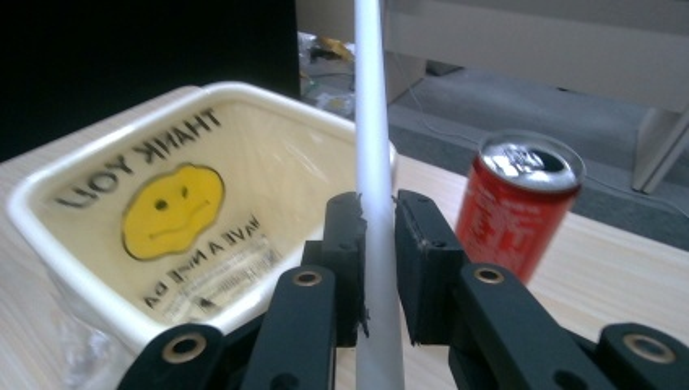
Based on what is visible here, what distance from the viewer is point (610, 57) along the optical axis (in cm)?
118.5

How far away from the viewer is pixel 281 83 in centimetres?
153.6

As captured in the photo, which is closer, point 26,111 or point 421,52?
point 26,111

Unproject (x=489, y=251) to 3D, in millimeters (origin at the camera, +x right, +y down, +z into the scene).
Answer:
(86, 33, 207)

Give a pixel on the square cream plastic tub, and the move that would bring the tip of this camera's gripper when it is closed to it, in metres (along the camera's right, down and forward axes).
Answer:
[99, 244], offset (-0.161, 0.025, 0.107)

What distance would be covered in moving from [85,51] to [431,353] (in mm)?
1088

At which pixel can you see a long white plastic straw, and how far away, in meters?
(371, 132), 0.116 meters

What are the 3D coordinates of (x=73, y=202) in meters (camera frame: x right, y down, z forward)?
(-0.153, 0.004, 0.199)

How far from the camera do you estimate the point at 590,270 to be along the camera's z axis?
312 mm

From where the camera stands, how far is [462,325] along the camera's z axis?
0.069 metres

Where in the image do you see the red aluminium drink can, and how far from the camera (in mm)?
(519, 205), 181 mm

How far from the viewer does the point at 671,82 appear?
1.130 metres

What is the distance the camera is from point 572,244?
0.335 meters

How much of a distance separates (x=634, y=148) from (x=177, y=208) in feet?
6.306

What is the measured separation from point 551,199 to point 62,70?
1110mm

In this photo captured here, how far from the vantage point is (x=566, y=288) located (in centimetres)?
29.8

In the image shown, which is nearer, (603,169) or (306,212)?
(306,212)

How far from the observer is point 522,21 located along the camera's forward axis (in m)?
1.277

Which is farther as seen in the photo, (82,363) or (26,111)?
(26,111)

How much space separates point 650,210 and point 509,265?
1.464m
